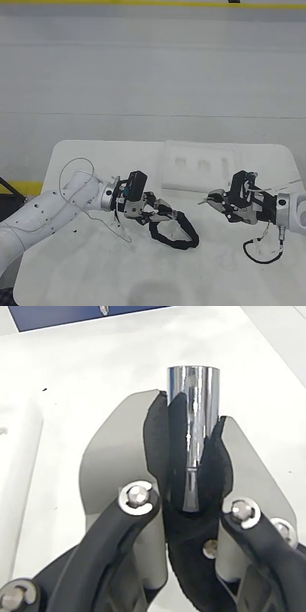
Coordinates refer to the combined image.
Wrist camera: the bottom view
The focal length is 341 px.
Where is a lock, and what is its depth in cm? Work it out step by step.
Pixel: (192, 421)
Endpoints: (193, 366), (193, 512)
Size in pixels = 512 − 366 = 146 px
True size ≈ 5.0 cm
Distance from the camera = focal length × true size ÷ size in pixels = 341 × 5.0 ÷ 146 = 11.7 cm
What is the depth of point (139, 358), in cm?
54.0
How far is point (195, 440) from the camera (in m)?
0.116
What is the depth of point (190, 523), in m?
0.113
